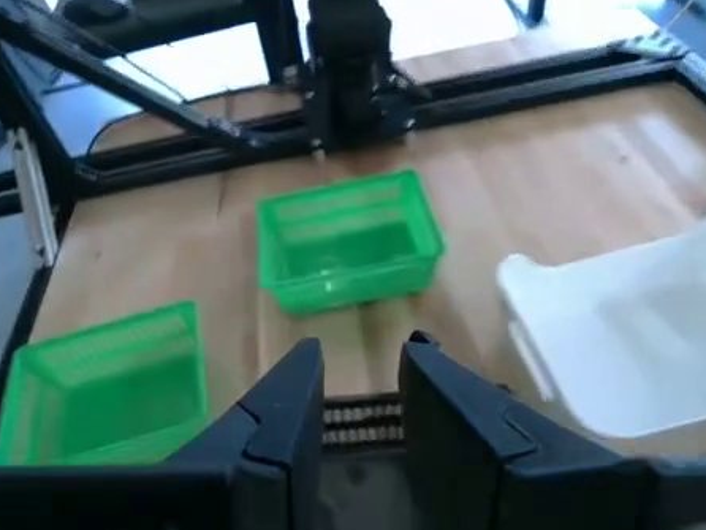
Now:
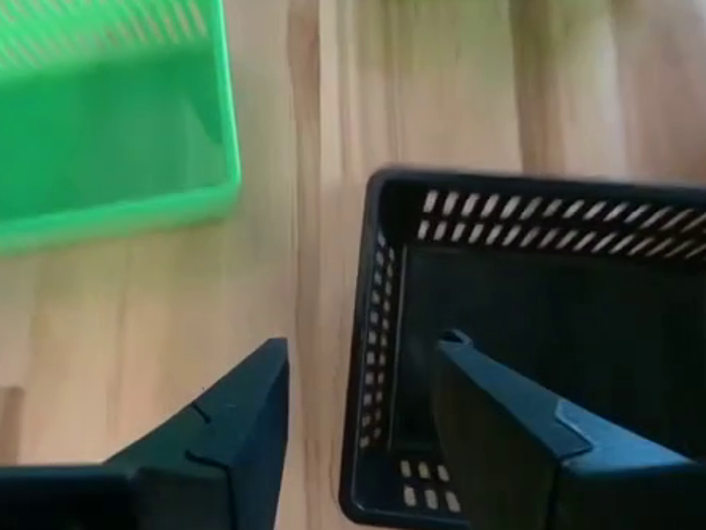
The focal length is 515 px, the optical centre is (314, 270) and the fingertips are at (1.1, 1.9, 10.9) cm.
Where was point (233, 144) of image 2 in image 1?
[203, 398]
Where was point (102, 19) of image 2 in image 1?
[140, 347]
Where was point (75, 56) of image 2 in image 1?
[122, 367]
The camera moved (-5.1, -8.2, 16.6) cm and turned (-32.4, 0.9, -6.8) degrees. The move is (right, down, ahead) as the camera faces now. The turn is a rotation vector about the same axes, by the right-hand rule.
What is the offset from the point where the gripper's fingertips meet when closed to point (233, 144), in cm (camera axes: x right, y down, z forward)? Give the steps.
In image 1: (203, 398)
Lens distortion: small
Without the rotation = (203, 398) rotated by (32.4, -0.9, 6.8) degrees = (194, 83)
Disparity in y = 83 − 144 = -61 px
Pixels from centre = 83 − 270 = -187 px
Depth = (focal length × move down − pixels from centre × move ahead) ÷ disparity = (515 × (-8.2) − (-187) × 16.6) ÷ (-61) = (-4223 − (-3104.2)) ÷ (-61) = -1118.8 ÷ (-61) = 18.3 cm
Right of the camera = (x − centre x) × depth ÷ focal length = (233 − 314) × 18.3 ÷ 515 = -2.9 cm
Down from the camera = (y − centre y) × depth ÷ focal length = (144 − 270) × 18.3 ÷ 515 = -4.5 cm
From the fingertips = (right, down, depth) − fingertips = (-2.9, -4.5, 18.3) − (1.1, 1.9, 10.9) = (-4.0, -6.4, 7.4) cm
Between the fingers? no
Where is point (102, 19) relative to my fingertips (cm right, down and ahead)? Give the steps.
In image 1: (140, 347)
Lens distortion: small, but the parallax is too slight for a reliable depth
Estimated depth ≈ 22.9 cm
Right of the camera ≈ -9.6 cm
Down from the camera ≈ -11.3 cm
From the fingertips = (right, down, depth) − fingertips = (-9.6, -11.3, 22.9) − (1.1, 1.9, 10.9) = (-10.7, -13.2, 12.0) cm
Between the fingers? no
